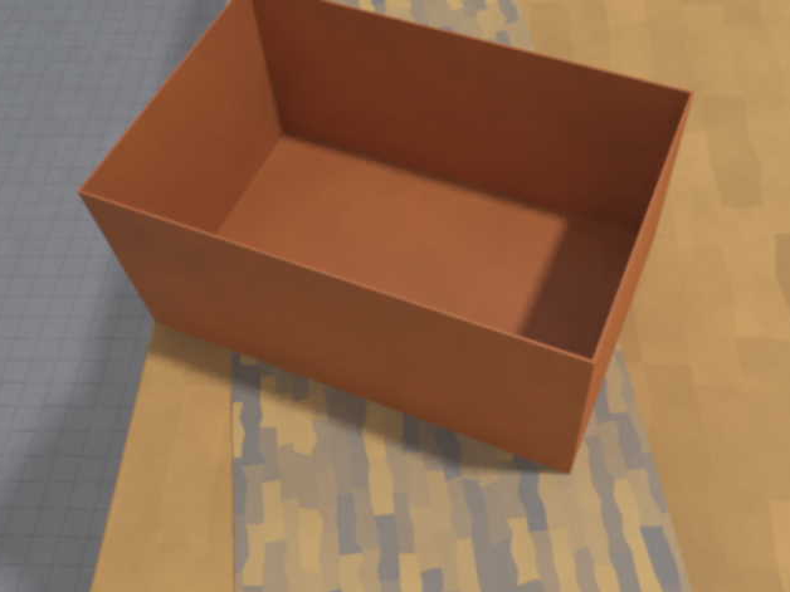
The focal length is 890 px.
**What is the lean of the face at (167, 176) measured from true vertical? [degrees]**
0°

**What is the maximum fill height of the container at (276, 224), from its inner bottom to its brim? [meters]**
0.13 m

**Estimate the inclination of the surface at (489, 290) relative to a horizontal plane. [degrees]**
0°

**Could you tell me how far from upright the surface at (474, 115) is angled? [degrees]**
0°

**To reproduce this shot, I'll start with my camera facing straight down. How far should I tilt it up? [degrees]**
33°

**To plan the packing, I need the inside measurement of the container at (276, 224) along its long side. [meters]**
0.28 m

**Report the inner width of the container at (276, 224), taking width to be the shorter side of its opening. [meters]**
0.18 m

